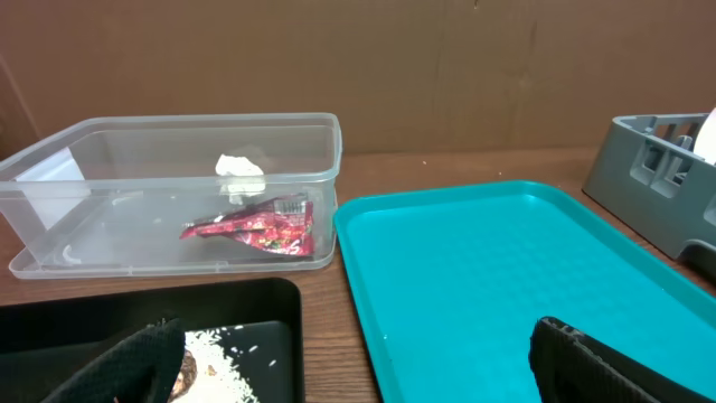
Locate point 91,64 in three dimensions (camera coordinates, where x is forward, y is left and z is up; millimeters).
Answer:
(499, 372, 191)

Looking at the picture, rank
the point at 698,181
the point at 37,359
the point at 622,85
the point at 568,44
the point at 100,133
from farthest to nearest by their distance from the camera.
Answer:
1. the point at 622,85
2. the point at 568,44
3. the point at 100,133
4. the point at 698,181
5. the point at 37,359

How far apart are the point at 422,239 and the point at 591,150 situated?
0.428 m

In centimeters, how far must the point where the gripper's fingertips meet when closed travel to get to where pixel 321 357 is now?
20.4

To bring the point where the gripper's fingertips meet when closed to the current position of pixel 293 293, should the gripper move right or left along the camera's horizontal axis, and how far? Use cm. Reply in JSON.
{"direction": "left", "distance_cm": 5.1}

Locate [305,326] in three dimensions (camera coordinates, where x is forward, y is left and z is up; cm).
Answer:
(30.5, 4.5, -10.4)

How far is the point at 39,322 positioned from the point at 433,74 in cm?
53.8

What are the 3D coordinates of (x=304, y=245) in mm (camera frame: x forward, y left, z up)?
(356, 53, -43)

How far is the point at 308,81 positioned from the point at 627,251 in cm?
45.6

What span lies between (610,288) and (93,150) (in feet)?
1.913

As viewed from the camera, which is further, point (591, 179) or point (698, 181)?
point (591, 179)

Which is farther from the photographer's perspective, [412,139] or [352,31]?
[412,139]

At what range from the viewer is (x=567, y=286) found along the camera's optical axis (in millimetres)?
343

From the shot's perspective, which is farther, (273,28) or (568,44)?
(568,44)

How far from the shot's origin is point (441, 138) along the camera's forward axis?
0.610 meters

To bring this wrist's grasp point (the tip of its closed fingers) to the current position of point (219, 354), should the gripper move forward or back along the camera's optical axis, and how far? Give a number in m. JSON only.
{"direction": "forward", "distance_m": 0.181}

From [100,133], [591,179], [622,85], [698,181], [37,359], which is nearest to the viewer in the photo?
[37,359]

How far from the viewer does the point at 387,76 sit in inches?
21.67

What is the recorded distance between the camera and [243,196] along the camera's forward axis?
1.021ft

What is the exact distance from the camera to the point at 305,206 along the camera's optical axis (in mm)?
327

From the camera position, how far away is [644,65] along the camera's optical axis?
1.927 ft

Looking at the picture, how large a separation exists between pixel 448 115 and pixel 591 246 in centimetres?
29.4

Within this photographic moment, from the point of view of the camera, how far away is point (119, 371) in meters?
0.071

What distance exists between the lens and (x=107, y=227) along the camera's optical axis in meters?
0.325

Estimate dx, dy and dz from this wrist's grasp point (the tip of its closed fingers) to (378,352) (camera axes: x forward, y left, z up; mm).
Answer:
(176, -15, -78)

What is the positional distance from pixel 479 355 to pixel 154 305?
0.255 m

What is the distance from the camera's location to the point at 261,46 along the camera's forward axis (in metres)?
0.510
